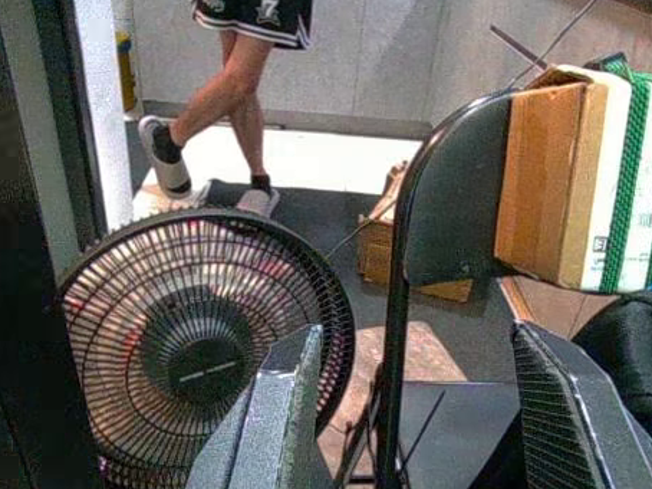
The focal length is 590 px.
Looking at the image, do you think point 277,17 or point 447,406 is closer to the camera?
point 447,406

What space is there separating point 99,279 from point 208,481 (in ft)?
1.702

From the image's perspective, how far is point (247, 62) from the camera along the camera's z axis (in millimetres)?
1404

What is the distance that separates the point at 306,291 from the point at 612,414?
56.5cm

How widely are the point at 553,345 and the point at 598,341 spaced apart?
11.77 inches

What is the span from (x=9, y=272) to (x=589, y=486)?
0.329 metres

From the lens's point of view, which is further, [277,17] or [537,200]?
[277,17]

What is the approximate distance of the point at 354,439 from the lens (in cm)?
73.4

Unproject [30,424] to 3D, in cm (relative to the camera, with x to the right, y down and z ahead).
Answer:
(-18.4, 11.3, 37.1)

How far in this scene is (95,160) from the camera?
1.066 metres

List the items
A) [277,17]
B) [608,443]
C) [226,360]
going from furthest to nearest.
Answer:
[277,17], [226,360], [608,443]

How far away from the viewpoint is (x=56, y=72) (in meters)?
0.963

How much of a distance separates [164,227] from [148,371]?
14.5 centimetres

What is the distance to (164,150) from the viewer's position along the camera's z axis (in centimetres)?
160.0

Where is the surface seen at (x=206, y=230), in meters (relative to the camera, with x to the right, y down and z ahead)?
(-0.117, -0.012, 0.587)

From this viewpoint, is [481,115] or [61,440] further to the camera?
[481,115]

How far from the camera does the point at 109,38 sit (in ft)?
3.676

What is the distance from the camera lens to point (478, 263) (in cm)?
55.0

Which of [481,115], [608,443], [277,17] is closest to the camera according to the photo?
[608,443]

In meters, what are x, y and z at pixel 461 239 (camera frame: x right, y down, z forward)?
(0.126, -0.004, 0.541)

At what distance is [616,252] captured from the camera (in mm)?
442

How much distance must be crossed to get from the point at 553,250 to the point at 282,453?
41.4 cm

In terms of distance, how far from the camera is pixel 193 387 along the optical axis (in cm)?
60.5
